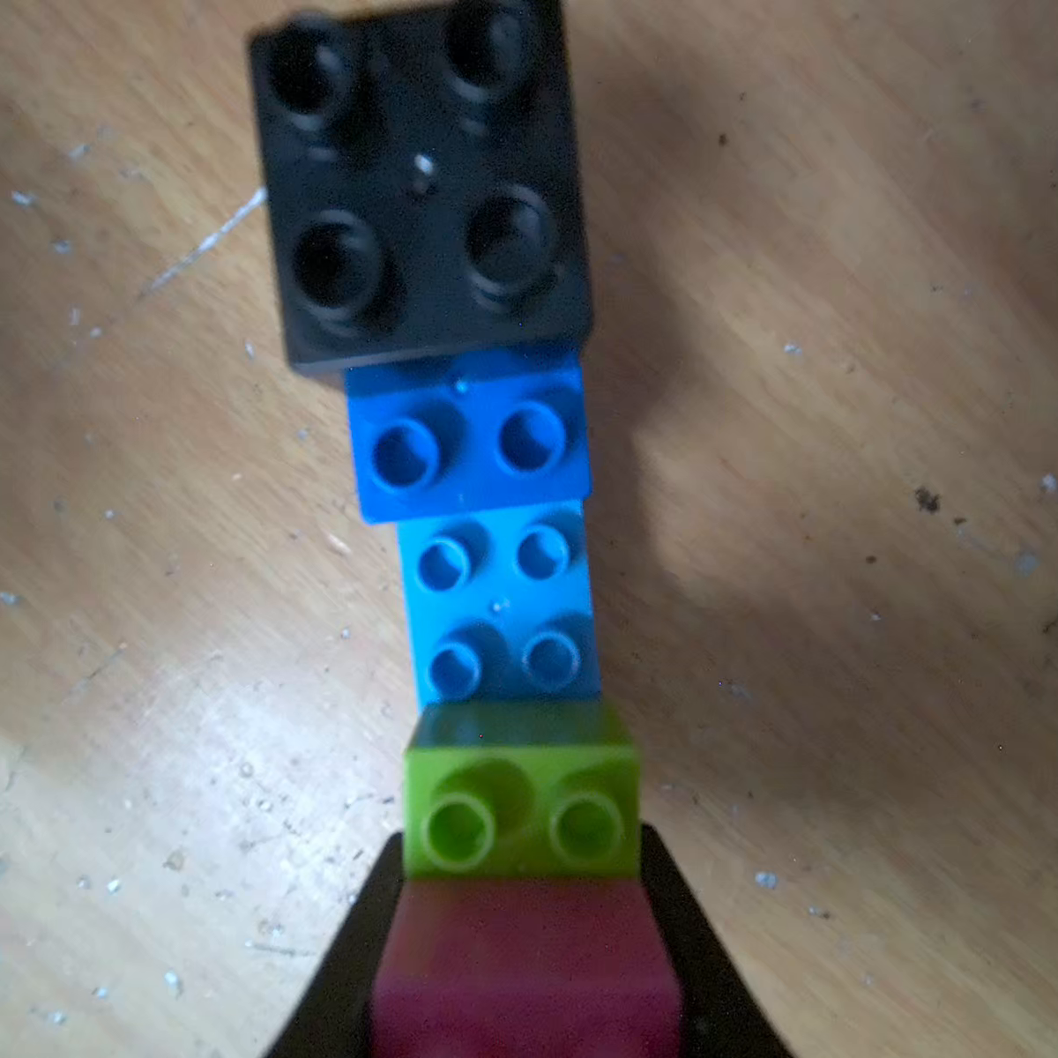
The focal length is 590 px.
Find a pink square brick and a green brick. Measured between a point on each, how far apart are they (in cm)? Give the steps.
Pink square brick: at (523, 970), depth ~ 5.8 cm
Green brick: at (519, 806), depth ~ 7.1 cm
Offset in the image plane ~ 0.9 cm
Depth offset = 7.1 - 5.8 = 1.3 cm
Distance = sqrt(offset in the image plane**2 + depth offset**2) = sqrt(0.9**2 + 1.3**2) = 1.6 cm
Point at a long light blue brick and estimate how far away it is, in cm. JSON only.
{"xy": [501, 605], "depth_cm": 8.7}
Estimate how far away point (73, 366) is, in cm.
12.0
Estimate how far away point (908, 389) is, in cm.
11.2
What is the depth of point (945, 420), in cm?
11.2
